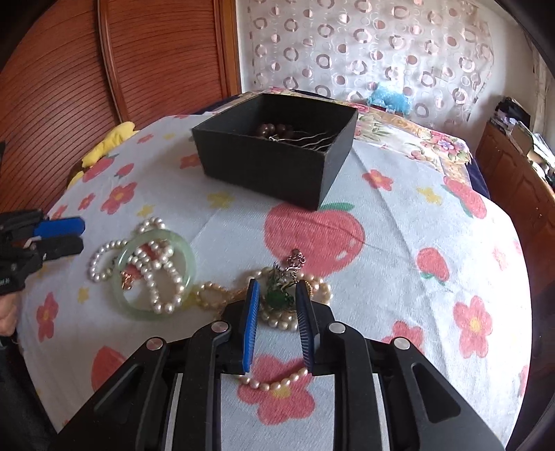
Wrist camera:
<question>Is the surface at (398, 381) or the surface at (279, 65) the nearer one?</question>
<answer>The surface at (398, 381)</answer>
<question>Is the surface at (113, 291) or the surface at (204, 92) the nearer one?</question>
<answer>The surface at (113, 291)</answer>
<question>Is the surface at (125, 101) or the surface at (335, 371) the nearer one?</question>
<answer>The surface at (335, 371)</answer>
